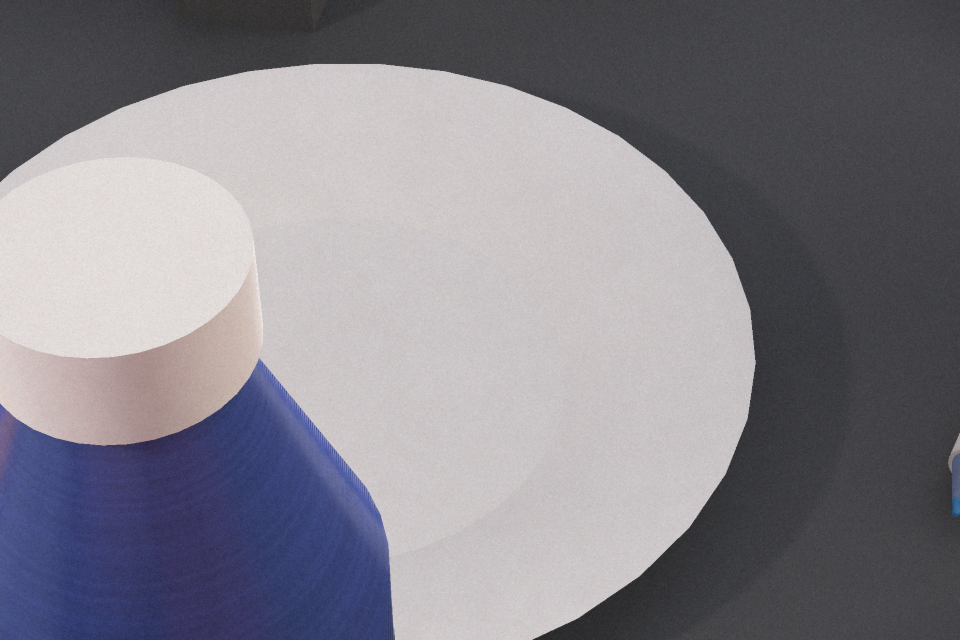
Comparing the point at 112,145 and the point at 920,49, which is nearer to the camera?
the point at 112,145

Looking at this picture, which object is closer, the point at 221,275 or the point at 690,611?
the point at 221,275

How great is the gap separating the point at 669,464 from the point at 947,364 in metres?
0.07

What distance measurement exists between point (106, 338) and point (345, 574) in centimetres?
5.0

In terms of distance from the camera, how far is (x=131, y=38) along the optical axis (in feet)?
1.77

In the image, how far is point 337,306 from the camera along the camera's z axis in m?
0.47

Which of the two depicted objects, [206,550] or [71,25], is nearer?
[206,550]

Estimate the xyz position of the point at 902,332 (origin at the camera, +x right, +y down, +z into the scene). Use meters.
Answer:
(0.087, 0.003, 0.470)

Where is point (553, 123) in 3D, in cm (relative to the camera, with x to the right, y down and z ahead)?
(1.6, -4.2, 49.2)

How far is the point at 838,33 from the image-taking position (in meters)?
0.54

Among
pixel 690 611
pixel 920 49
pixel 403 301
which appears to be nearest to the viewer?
pixel 690 611

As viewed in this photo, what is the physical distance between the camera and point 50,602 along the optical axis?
0.25m

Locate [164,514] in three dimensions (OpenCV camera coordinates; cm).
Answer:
(-3.4, 2.1, 24.4)

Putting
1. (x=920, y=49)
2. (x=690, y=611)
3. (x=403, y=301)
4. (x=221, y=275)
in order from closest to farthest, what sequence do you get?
(x=221, y=275) → (x=690, y=611) → (x=403, y=301) → (x=920, y=49)

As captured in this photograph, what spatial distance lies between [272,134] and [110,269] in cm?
26.3

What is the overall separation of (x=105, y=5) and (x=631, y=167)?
14.5cm

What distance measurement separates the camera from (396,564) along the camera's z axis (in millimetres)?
421

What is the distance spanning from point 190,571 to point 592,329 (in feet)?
0.73

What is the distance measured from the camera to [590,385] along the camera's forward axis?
0.45 m

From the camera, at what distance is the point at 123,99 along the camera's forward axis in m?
0.52

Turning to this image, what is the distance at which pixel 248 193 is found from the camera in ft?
1.61

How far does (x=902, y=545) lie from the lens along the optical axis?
43.1 cm
